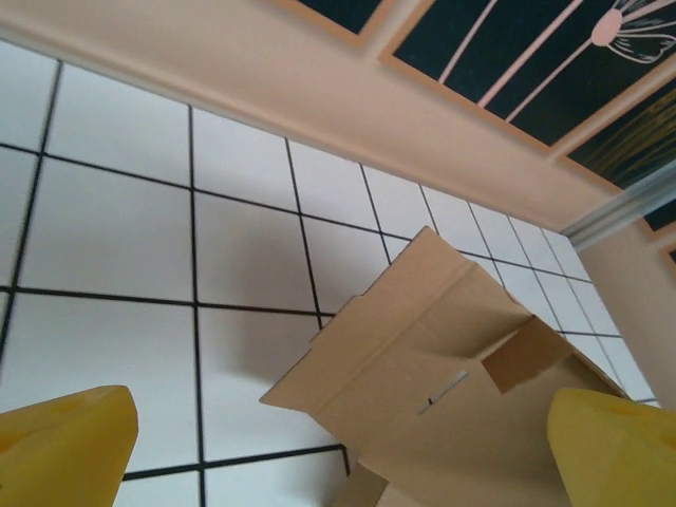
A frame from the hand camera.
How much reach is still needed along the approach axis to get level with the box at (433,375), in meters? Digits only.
0.108
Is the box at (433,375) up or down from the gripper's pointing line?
down
